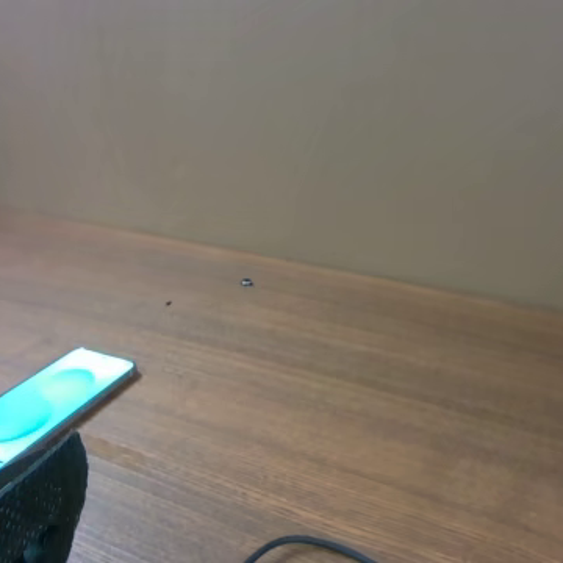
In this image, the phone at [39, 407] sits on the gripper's left.
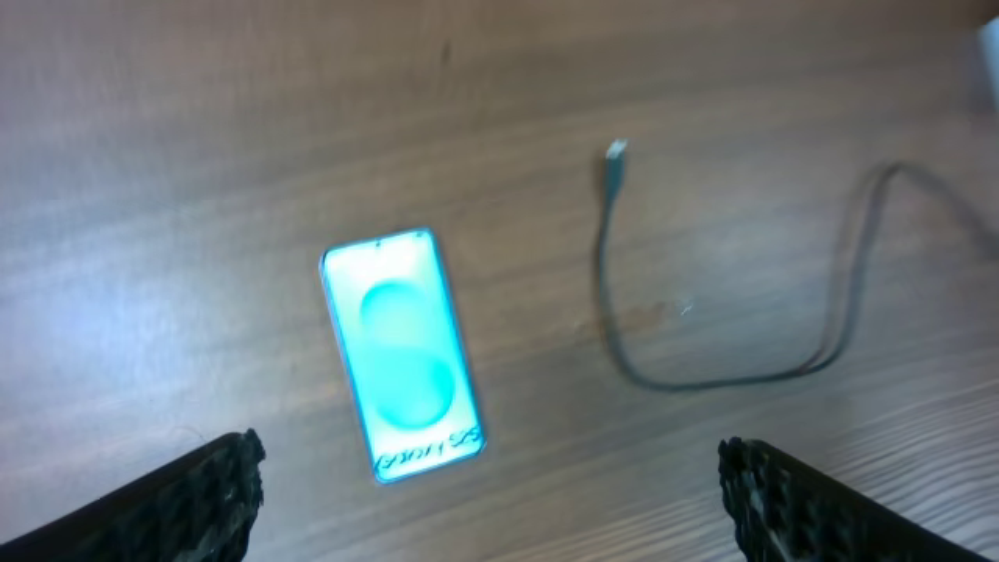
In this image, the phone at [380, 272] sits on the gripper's left.
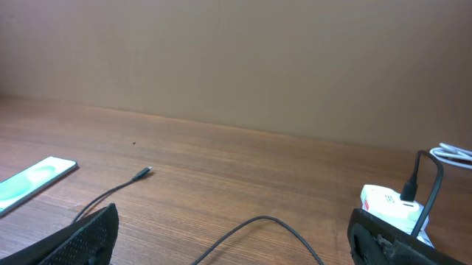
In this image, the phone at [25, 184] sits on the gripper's left.
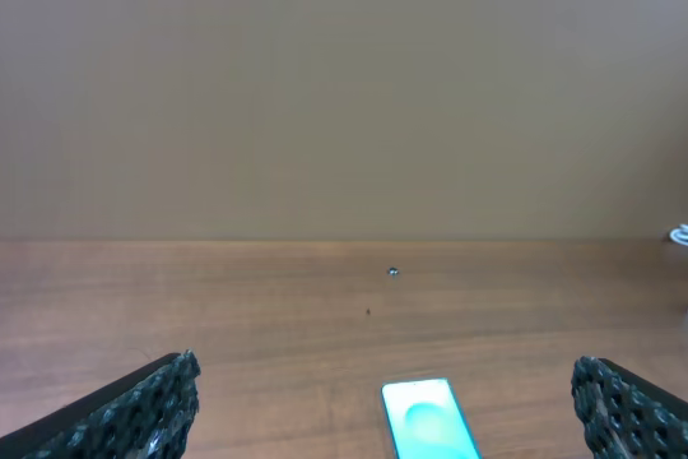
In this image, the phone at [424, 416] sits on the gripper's right.
